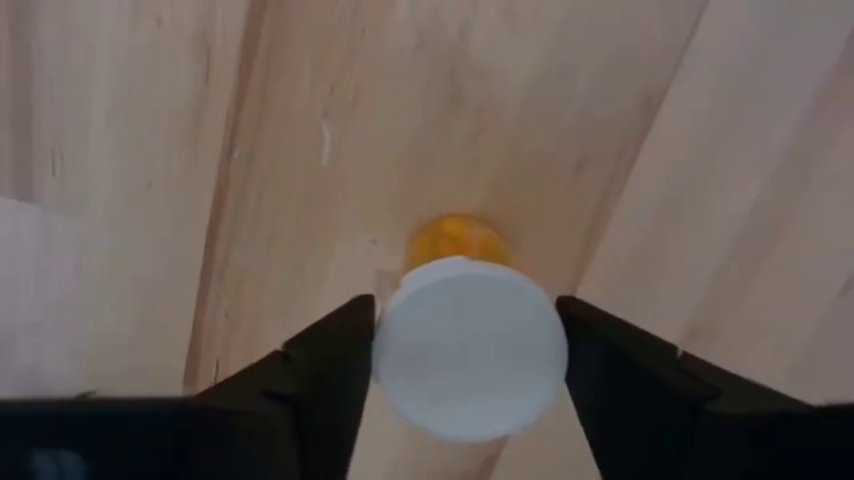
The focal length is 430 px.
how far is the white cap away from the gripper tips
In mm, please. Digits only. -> 18
